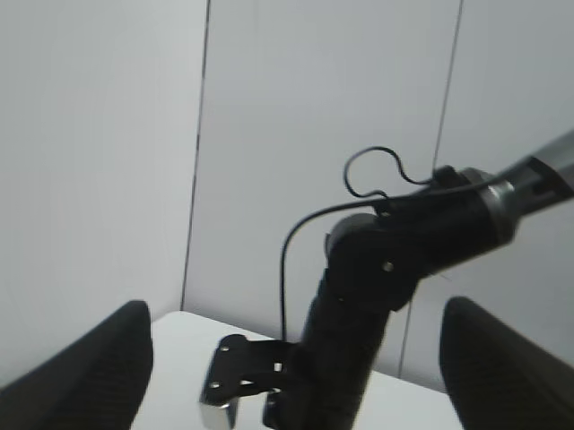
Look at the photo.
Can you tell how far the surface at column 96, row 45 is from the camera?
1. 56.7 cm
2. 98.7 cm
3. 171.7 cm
1
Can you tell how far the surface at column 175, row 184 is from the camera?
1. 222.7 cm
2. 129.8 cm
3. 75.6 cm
3
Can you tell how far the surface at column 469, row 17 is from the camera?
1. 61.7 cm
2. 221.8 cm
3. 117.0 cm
1
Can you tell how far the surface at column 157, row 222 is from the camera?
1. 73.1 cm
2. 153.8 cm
1
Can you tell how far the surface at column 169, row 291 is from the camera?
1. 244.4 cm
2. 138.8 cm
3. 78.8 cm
3
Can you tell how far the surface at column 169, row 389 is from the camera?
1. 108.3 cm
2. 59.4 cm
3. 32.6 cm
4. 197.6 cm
2
